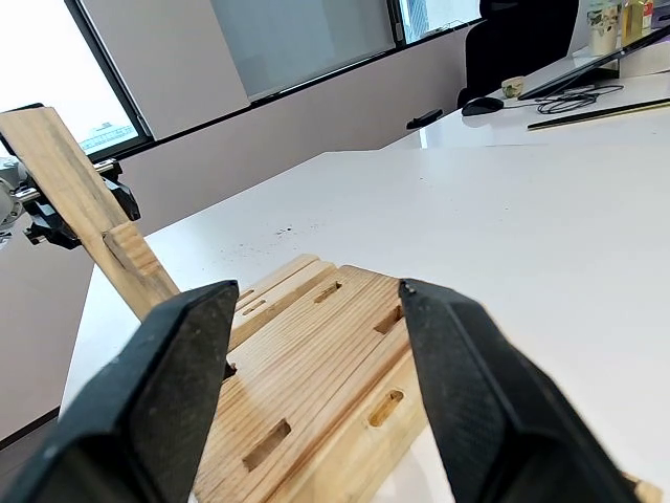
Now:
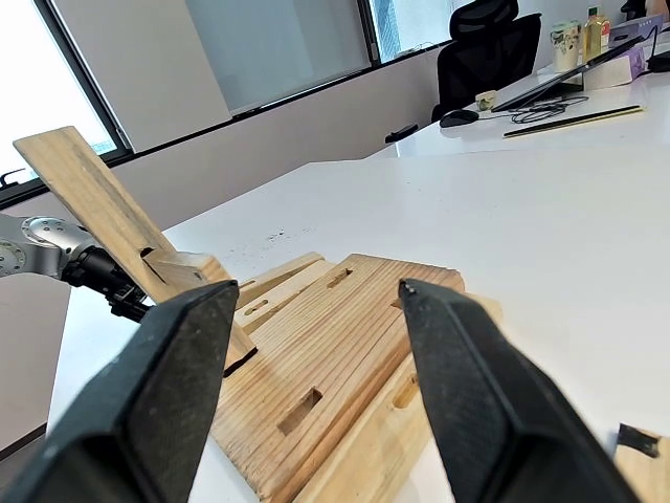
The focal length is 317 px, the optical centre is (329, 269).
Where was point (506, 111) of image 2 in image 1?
[533, 100]
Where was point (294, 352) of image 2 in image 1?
[272, 374]
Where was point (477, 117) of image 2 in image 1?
[502, 106]
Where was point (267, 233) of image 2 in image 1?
[273, 230]
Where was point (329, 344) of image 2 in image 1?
[307, 368]
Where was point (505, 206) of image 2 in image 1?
[517, 214]
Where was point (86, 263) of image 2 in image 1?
moved
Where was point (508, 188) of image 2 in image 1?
[524, 191]
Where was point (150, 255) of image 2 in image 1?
moved
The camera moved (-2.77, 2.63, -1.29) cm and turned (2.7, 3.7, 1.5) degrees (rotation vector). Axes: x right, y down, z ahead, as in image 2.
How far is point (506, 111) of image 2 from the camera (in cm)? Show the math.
Match in image 1: (533, 100)
Lens distortion: small
Without the rotation = (533, 100) rotated by (-2.7, -3.7, -1.5) degrees = (497, 120)
Parallax in x = 497 − 506 = -9 px, too small to triangulate
Depth ≈ 79.9 cm
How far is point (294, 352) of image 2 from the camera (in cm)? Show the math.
Match in image 1: (272, 374)
Lens distortion: small
Without the rotation = (272, 374) rotated by (-2.7, -3.7, -1.5) degrees = (252, 394)
Parallax in x = 252 − 294 = -42 px
Pixels from centre = 252 − 329 = -77 px
Depth = (focal length × move right − pixels from centre × move ahead) / parallax = (317 × (-2.77) − (-77) × (-1.29)) / (-42) = (-878.09 − 99.33) / (-42) = -977.42 / (-42) = 23.3 cm
